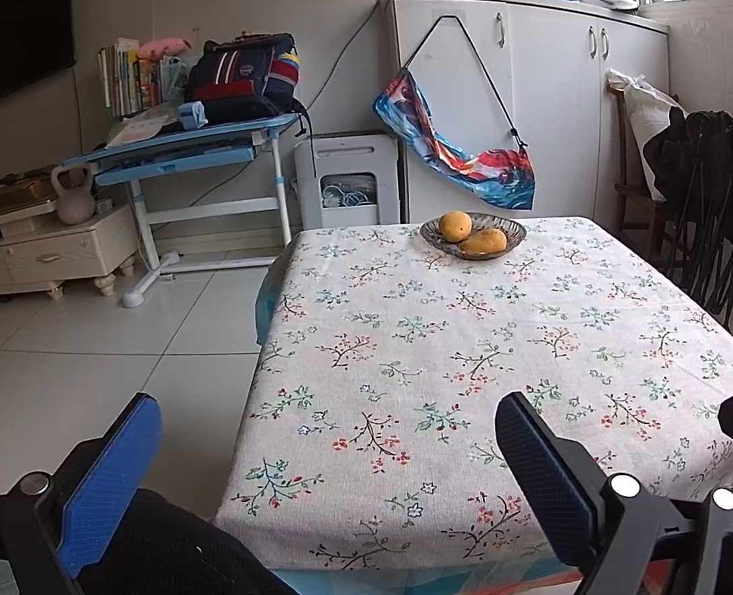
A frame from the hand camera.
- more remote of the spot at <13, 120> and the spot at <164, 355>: The spot at <13, 120>
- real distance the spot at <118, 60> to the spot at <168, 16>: 29.5 centimetres
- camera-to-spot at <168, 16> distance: 124.0 centimetres
